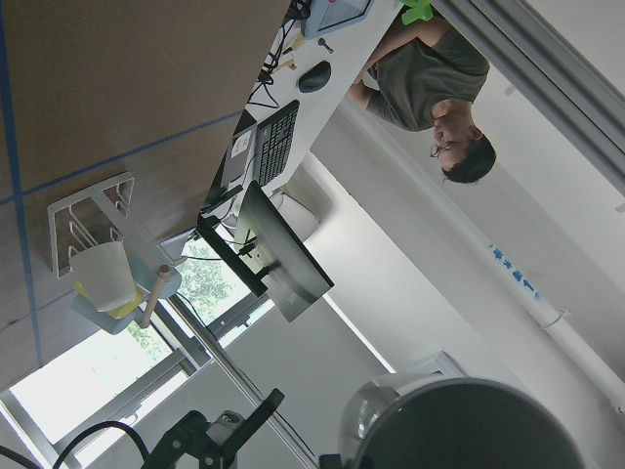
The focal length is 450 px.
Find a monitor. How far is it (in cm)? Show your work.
Location: (270, 248)
Endpoints: (240, 209), (311, 303)
Size in pixels = √((311 − 240)² + (303 − 209)²) = 118 px
Physical size ≈ 31.4 cm
Depth = focal length × physical size / size in pixels = 450 × 31.4 / 118 = 119.7 cm
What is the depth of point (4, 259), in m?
0.661
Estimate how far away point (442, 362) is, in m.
2.548
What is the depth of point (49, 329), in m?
1.005
